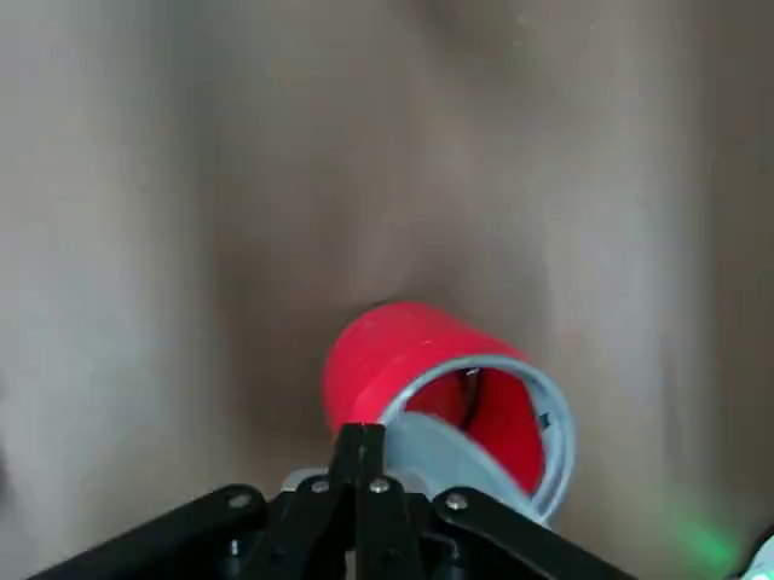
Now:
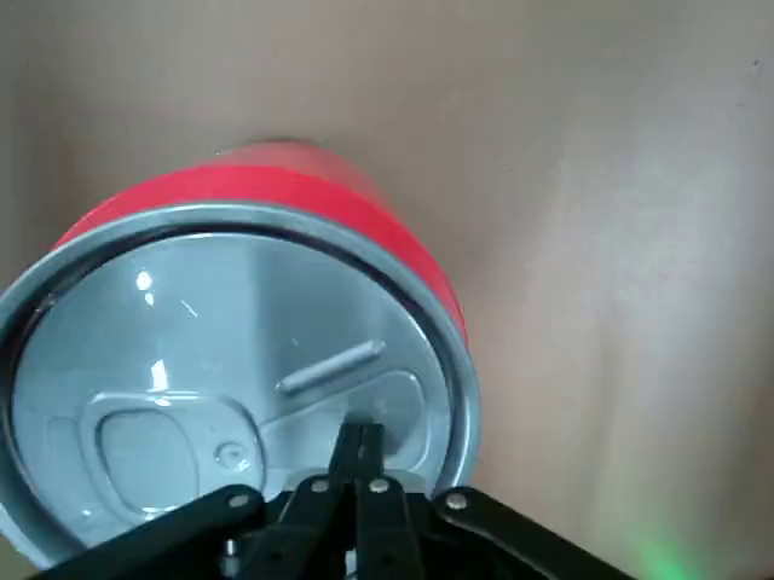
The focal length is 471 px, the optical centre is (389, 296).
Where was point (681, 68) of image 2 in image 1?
[603, 204]
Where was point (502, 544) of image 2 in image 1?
on the gripper
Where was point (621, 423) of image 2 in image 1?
[634, 427]
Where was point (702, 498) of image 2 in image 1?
[706, 468]
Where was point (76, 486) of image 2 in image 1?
hidden
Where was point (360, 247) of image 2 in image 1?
[515, 362]
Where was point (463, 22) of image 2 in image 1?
[478, 211]
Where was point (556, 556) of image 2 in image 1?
on the gripper
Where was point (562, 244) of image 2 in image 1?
[564, 319]
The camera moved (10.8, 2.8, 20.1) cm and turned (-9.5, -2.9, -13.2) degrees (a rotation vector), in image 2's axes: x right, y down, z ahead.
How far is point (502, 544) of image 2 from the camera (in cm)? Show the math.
Same point in image 1: it moves with the camera, so can't triangulate
Depth by eye ≈ 8.9 cm
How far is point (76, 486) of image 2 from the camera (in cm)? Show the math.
Same point in image 1: hidden, so can't triangulate
Depth by eye ≈ 15.8 cm
